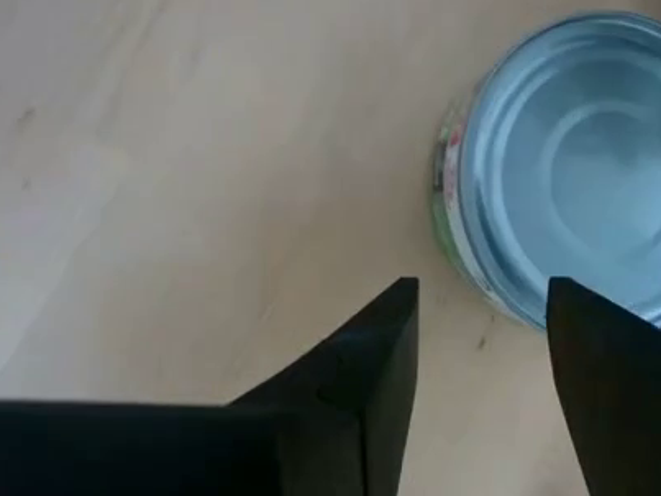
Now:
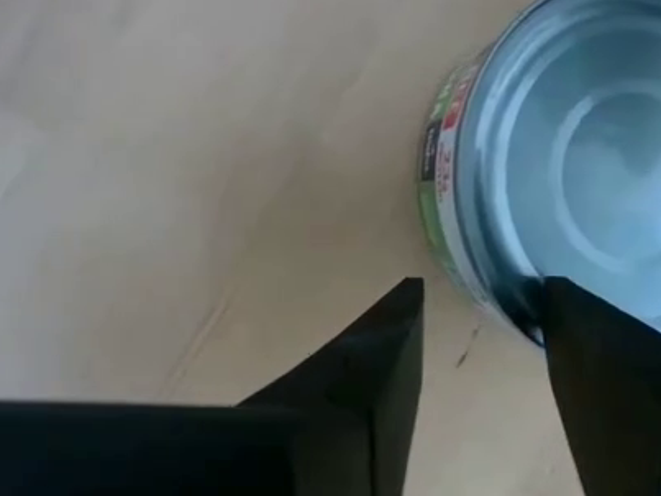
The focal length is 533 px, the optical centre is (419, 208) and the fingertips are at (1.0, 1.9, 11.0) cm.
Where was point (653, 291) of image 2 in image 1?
[637, 279]
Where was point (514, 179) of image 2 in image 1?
[510, 187]
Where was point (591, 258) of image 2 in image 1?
[581, 253]
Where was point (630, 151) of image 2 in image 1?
[609, 160]
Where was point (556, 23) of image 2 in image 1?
[539, 57]
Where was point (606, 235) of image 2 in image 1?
[593, 232]
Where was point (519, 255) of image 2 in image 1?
[519, 254]
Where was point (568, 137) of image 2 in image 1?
[554, 149]
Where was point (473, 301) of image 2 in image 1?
[484, 295]
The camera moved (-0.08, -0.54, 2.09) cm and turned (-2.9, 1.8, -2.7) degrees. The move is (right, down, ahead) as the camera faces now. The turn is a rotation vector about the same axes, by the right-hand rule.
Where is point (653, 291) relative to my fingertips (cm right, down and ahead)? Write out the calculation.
Match in image 1: (637, 279)
Lens distortion: small
Corrected for the turn = (637, 279) rotated by (2.9, -1.8, 2.7) degrees = (614, 261)
Shift in x = 614 − 653 = -39 px
Pixels from centre = 614 − 419 = 195 px
Depth = (focal length × move right − pixels from centre × move ahead) ÷ shift = (533 × (-0.08) − 195 × 2.09) ÷ (-39) = (-42.64 − 407.55) ÷ (-39) = -450.19 ÷ (-39) = 11.5 cm
Right of the camera = (x − centre x) × depth ÷ focal length = (653 − 419) × 11.5 ÷ 533 = 5.0 cm
Down from the camera = (y − centre y) × depth ÷ focal length = (291 − 208) × 11.5 ÷ 533 = 1.8 cm
Offset = (right, down, depth) − fingertips = (5.0, 1.8, 11.5) − (1.0, 1.9, 11.0) = (4.0, -0.1, 0.5) cm
Between the fingers? maybe
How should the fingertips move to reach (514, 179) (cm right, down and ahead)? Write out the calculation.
Match in image 1: (510, 187)
Lens distortion: small
Corrected for the turn = (510, 187) rotated by (2.9, -1.8, 2.7) degrees = (495, 164)
Shift in x = 495 − 514 = -19 px
Pixels from centre = 495 − 419 = 76 px
Depth = (focal length × move right − pixels from centre × move ahead) ÷ shift = (533 × (-0.08) − 76 × 2.09) ÷ (-19) = (-42.64 − 158.84) ÷ (-19) = -201.48 ÷ (-19) = 10.6 cm
Right of the camera = (x − centre x) × depth ÷ focal length = (514 − 419) × 10.6 ÷ 533 = 1.9 cm
Down from the camera = (y − centre y) × depth ÷ focal length = (179 − 208) × 10.6 ÷ 533 = -0.6 cm
Offset = (right, down, depth) − fingertips = (1.9, -0.6, 10.6) − (1.0, 1.9, 11.0) = (0.9, -2.5, -0.4) cm
Between the fingers? no
